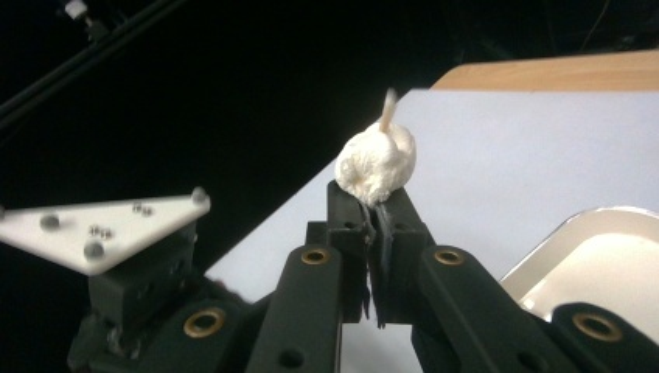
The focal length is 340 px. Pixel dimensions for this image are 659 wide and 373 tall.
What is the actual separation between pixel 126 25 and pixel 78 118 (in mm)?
259

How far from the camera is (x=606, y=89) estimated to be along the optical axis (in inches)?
13.22

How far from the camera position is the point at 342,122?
41.59 inches

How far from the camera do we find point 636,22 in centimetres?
111.1

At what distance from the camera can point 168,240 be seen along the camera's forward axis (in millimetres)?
158

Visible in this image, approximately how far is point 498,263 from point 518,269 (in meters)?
0.03

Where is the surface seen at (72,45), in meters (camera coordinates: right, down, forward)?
(-0.630, -0.349, 0.824)

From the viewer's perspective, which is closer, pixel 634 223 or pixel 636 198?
pixel 634 223

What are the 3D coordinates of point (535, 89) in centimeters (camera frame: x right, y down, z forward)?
(24.5, -11.6, 39.6)

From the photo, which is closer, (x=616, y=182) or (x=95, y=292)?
(x=95, y=292)

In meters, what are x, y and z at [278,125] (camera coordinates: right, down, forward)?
(-0.141, -0.179, 0.970)

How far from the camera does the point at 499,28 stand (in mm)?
1229

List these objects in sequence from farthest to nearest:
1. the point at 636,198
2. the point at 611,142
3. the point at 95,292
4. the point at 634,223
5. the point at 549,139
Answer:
the point at 549,139, the point at 611,142, the point at 636,198, the point at 634,223, the point at 95,292

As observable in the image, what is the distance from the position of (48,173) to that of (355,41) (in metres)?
0.91

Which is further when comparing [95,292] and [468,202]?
[468,202]

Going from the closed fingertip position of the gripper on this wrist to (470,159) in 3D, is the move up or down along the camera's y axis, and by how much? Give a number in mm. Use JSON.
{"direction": "up", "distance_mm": 37}

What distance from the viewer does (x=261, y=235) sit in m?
0.46

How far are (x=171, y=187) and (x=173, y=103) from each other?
0.22 m

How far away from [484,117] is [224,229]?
0.77 metres

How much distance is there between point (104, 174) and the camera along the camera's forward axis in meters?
0.86

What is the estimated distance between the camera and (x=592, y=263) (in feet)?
0.68

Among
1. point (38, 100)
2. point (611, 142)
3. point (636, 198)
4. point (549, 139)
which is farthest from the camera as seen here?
point (38, 100)

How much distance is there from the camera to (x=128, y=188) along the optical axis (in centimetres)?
87.6

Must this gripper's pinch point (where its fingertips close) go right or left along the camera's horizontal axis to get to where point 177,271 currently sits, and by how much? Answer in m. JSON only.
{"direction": "left", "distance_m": 0.082}

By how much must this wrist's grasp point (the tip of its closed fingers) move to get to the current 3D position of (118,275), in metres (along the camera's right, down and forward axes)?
(-0.094, 0.028, 0.024)

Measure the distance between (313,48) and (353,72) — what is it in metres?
0.15

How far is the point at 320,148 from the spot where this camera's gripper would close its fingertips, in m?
0.93
